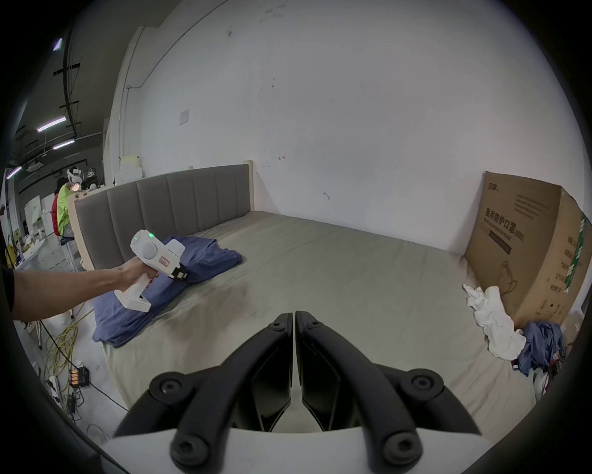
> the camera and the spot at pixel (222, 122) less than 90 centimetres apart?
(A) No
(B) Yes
A
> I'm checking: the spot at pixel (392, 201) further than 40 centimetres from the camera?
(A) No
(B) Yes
B
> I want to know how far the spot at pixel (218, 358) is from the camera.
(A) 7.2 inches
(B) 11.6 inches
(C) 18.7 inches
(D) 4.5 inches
B
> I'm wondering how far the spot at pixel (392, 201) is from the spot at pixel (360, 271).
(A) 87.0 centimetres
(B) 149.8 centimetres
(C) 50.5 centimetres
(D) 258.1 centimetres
C
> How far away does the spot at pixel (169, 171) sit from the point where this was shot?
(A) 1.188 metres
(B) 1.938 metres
B
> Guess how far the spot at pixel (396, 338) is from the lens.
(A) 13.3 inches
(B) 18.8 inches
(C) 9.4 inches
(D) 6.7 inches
A
